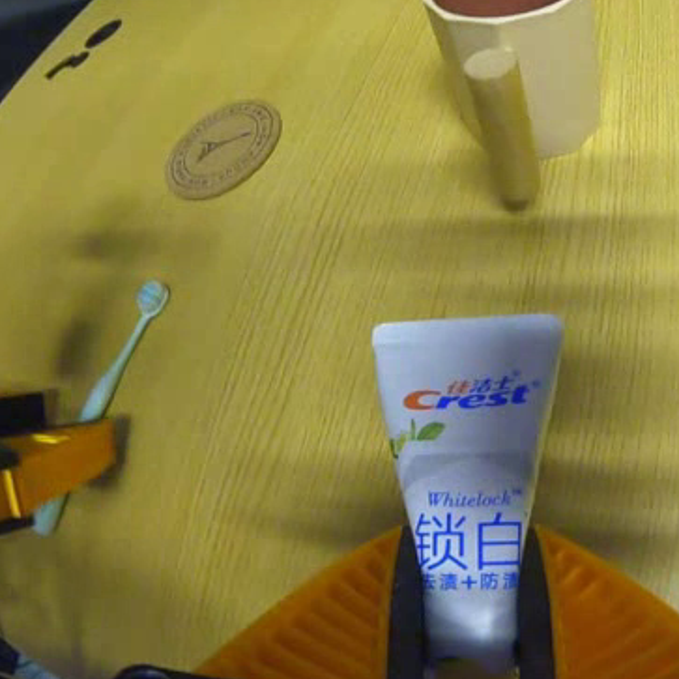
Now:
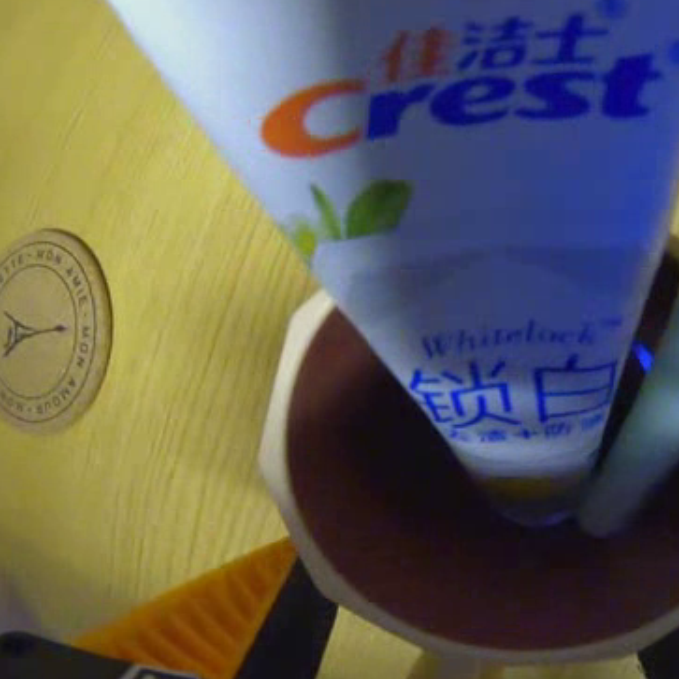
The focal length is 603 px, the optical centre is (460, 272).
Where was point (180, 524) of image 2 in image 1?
[315, 208]
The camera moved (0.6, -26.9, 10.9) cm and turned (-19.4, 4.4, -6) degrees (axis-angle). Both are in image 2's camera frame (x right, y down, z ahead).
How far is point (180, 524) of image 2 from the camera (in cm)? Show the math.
In image 1: (315, 208)
Lens distortion: too large to triangulate
Depth by eye ≈ 19.1 cm
